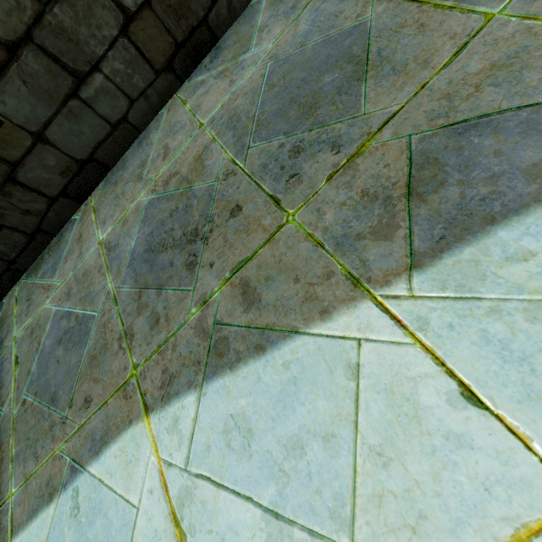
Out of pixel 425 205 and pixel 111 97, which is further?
pixel 111 97

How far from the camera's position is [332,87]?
145cm

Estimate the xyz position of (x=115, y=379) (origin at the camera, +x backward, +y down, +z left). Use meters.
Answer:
(-1.52, 0.61, 0.87)

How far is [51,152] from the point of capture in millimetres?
2172

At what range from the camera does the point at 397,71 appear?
1.27 m

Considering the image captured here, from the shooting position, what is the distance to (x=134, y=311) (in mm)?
1644

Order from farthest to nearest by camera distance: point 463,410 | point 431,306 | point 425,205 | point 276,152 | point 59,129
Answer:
point 59,129, point 276,152, point 425,205, point 431,306, point 463,410

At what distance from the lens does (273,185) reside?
1.42 m

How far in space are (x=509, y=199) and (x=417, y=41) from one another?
3.05 ft

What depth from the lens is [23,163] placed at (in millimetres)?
2125

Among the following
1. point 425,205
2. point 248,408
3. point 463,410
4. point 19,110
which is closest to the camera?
point 463,410

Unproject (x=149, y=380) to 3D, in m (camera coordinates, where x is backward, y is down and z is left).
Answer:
(-1.40, 0.57, 0.63)

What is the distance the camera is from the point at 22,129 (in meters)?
1.99

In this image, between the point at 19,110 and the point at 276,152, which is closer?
the point at 276,152

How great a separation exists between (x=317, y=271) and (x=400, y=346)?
0.42m

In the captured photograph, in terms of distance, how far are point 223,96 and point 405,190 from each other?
1545 mm

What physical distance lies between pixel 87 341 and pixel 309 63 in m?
2.22

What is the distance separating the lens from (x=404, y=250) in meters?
0.99

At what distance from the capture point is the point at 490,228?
885 millimetres

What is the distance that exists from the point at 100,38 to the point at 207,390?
2.46 metres

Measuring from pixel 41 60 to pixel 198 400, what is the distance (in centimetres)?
243

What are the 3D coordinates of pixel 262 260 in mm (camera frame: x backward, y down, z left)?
(-1294, -51, 38)

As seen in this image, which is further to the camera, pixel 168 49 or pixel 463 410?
pixel 168 49
